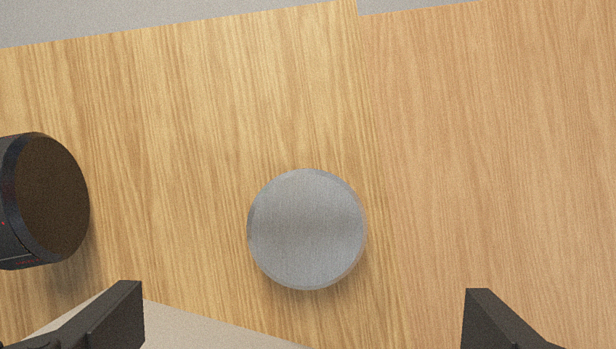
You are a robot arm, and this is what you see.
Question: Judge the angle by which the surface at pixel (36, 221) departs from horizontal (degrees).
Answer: about 90 degrees

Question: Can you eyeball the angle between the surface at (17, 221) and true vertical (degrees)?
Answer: about 42 degrees

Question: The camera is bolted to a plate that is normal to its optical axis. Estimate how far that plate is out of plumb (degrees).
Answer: about 87 degrees

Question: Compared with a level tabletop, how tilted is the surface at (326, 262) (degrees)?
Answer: about 0 degrees

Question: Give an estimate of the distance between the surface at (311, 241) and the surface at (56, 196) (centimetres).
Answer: about 17 centimeters

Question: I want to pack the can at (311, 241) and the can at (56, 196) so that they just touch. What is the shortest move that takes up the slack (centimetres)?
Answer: about 11 centimeters

